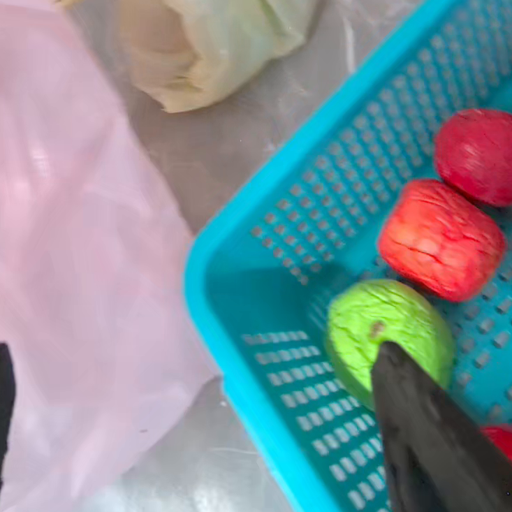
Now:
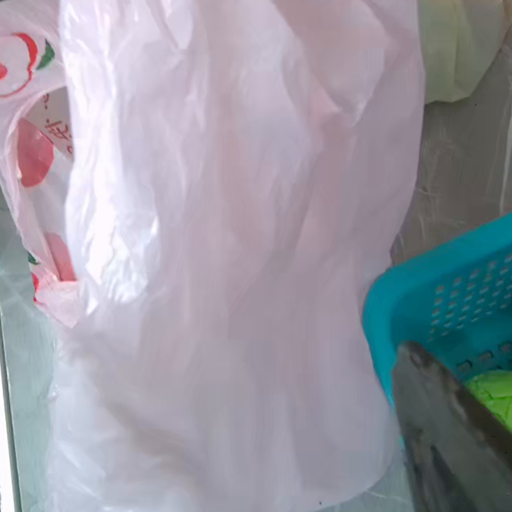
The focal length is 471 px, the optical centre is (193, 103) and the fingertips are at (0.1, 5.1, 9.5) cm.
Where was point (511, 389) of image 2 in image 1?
[353, 298]
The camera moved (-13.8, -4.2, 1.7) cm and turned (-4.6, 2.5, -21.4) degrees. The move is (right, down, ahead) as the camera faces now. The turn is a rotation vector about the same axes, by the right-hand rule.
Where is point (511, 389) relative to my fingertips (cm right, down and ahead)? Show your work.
Same point in image 1: (353, 298)
Lens distortion: small
Corrected for the turn = (353, 298) rotated by (4.6, -2.5, 21.4) degrees = (255, 293)
Shift in x = 255 - 511 = -256 px
Pixels from centre = 255 - 193 = 62 px
Depth = (focal length * move right - pixels from centre * move ahead) / shift = (471 * (-13.8) - 62 * 1.7) / (-256) = (-6499.8 - 105.4) / (-256) = -6605.2 / (-256) = 25.8 cm
Right of the camera ≈ 17.5 cm
Down from the camera ≈ 14.7 cm
Offset = (right, down, depth) - fingertips = (17.5, 14.7, 25.8) - (0.1, 5.1, 9.5) = (17.4, 9.6, 16.3) cm
Between the fingers? no
